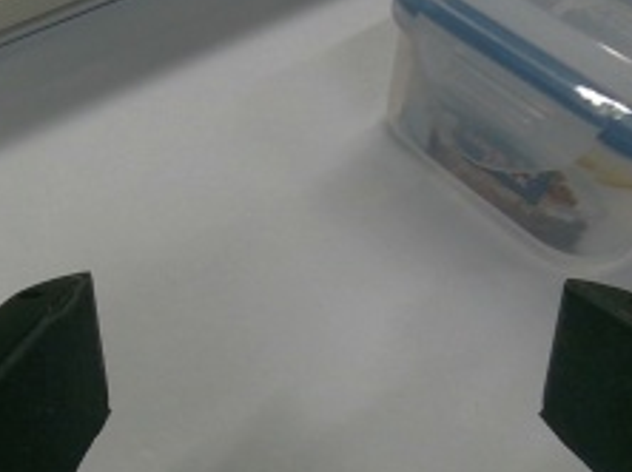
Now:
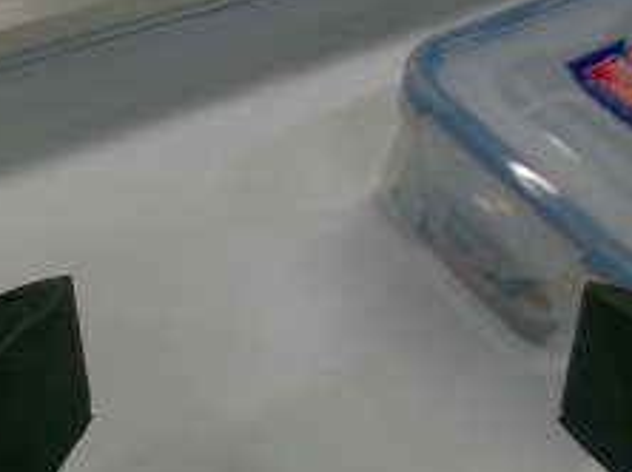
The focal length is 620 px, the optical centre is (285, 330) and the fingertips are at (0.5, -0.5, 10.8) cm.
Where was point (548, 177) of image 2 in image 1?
[557, 58]
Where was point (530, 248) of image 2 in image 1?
[544, 138]
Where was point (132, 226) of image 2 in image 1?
[138, 184]
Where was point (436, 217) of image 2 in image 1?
[446, 128]
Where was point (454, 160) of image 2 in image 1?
[453, 57]
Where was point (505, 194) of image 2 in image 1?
[512, 84]
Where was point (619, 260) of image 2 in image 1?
out of view
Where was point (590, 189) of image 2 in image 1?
[606, 64]
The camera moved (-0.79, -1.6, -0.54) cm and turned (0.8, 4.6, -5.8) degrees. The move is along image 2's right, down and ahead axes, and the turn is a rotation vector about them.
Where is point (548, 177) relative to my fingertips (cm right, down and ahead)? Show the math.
Match in image 1: (557, 58)
Lens distortion: small
Without the rotation = (557, 58) rotated by (-0.8, -4.6, 5.8) degrees = (523, 102)
Disparity in y = 102 - 177 = -75 px
Pixels from centre = 102 - 330 = -228 px
Depth = (focal length × move down - pixels from centre × move ahead) / disparity = (620 × (-1.6) - (-228) × (-0.54)) / (-75) = (-992 - 123.12) / (-75) = -1115.12 / (-75) = 14.9 cm
Right of the camera = (x - centre x) × depth / focal length = (548 - 285) × 14.9 / 620 = 6.3 cm
Down from the camera = (y - centre y) × depth / focal length = (177 - 330) × 14.9 / 620 = -3.7 cm
From the fingertips = (right, down, depth) - fingertips = (6.3, -3.7, 14.9) - (0.5, -0.5, 10.8) = (5.8, -3.2, 4.1) cm
Would closing now pinch that exact spot? no
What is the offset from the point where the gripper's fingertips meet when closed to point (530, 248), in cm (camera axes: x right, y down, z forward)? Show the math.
Match in image 1: (544, 138)
Lens distortion: small
Without the rotation = (544, 138) rotated by (-0.8, -4.6, 5.8) degrees = (503, 177)
Disparity in y = 177 - 248 = -71 px
Pixels from centre = 177 - 330 = -153 px
Depth = (focal length × move down - pixels from centre × move ahead) / disparity = (620 × (-1.6) - (-153) × (-0.54)) / (-71) = (-992 - 82.62) / (-71) = -1074.62 / (-71) = 15.1 cm
Right of the camera = (x - centre x) × depth / focal length = (530 - 285) × 15.1 / 620 = 6.0 cm
Down from the camera = (y - centre y) × depth / focal length = (248 - 330) × 15.1 / 620 = -2.0 cm
From the fingertips = (right, down, depth) - fingertips = (6.0, -2.0, 15.1) - (0.5, -0.5, 10.8) = (5.5, -1.5, 4.3) cm
Would closing now pinch that exact spot? no
